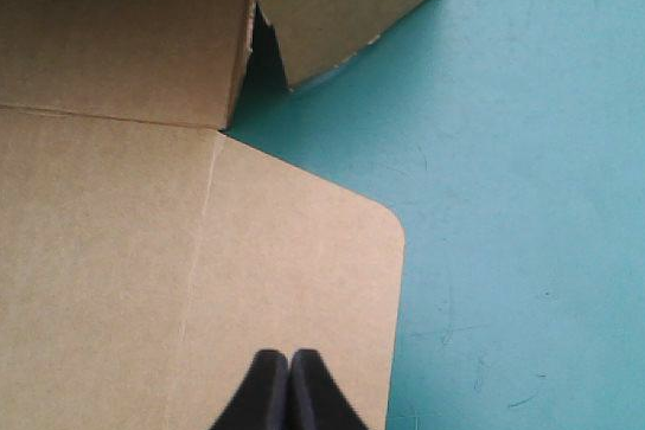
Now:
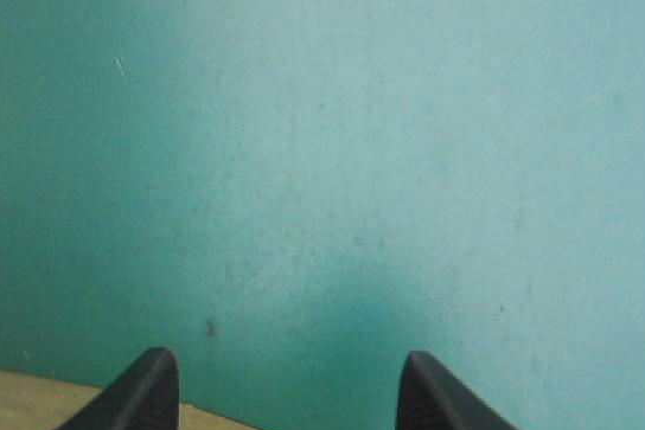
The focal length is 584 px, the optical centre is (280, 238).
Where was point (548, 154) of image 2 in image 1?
out of view
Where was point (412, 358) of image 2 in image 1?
on the gripper
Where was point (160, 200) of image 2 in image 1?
out of view
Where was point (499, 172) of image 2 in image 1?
out of view
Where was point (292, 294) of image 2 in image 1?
out of view
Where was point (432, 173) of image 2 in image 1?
out of view
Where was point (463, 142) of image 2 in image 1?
out of view
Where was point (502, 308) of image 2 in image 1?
out of view
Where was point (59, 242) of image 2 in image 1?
out of view
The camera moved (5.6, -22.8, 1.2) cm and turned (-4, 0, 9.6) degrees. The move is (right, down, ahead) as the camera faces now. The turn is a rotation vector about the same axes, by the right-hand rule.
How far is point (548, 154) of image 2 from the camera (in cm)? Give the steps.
In image 1: out of view, so can't triangulate
Estimated depth ~ 26.8 cm
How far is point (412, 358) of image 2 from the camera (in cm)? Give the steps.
In image 1: it moves with the camera, so can't triangulate
Estimated depth ~ 11.5 cm
